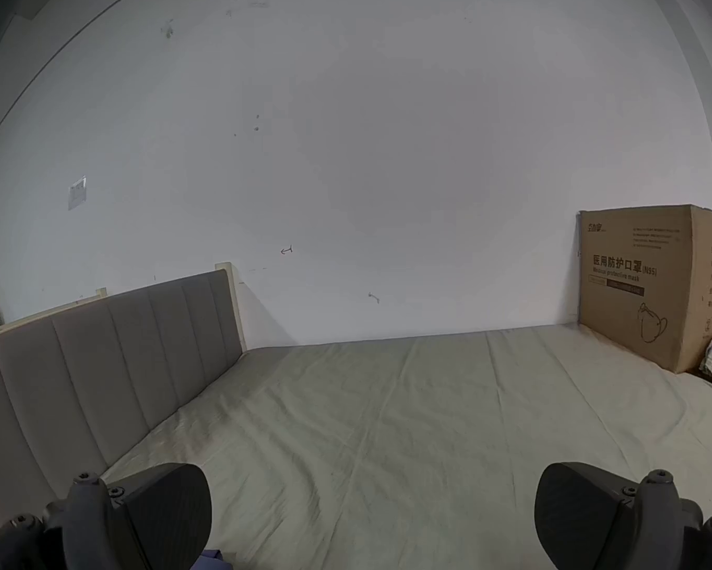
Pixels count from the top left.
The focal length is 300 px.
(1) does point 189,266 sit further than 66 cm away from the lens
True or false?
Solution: True.
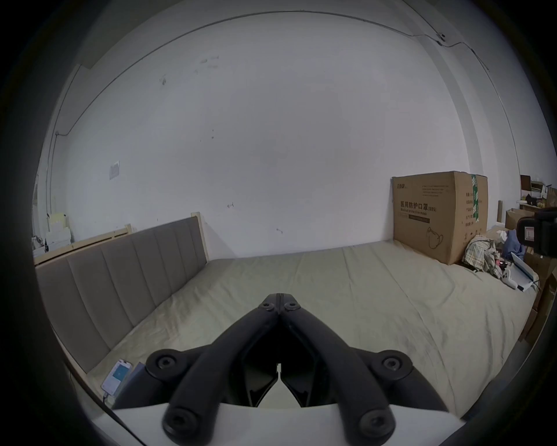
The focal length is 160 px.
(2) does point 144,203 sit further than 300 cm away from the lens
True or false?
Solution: False.
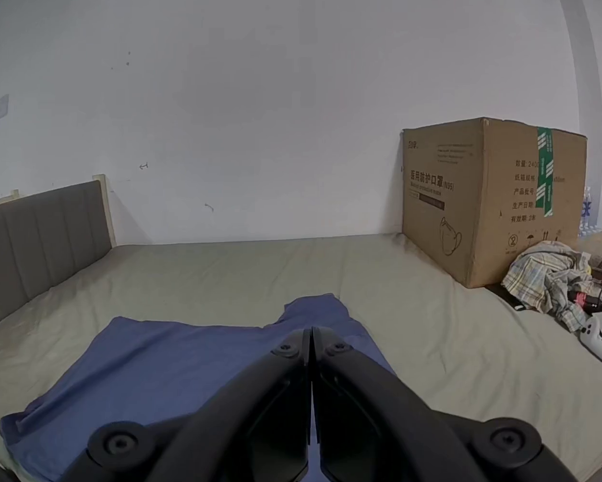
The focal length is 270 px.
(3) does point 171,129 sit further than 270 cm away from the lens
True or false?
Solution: False.
